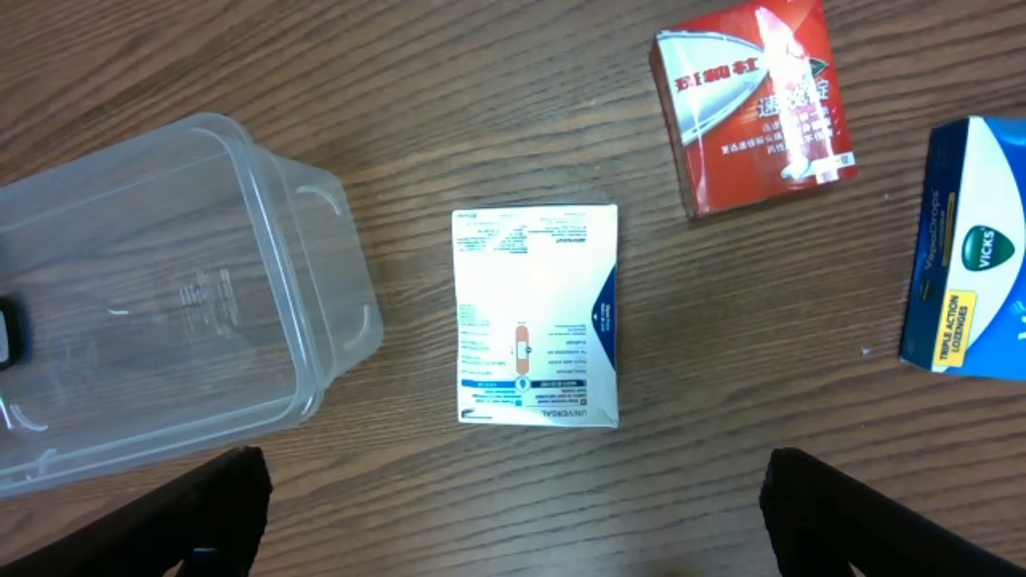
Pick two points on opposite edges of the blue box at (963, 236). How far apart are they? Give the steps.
True size ~ 11.2 cm
Edges: (963, 121), (963, 374)
Size in pixels = 374 - 121 = 253 px
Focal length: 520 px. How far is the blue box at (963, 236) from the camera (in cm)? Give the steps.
Distance = focal length * true size / size in pixels = 520 * 11.2 / 253 = 23.0 cm
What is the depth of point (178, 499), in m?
0.073
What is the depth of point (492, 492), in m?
0.306
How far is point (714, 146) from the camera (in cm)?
23.7
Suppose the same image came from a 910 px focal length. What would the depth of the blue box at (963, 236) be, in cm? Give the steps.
Distance = focal length * true size / size in pixels = 910 * 11.2 / 253 = 40.3 cm
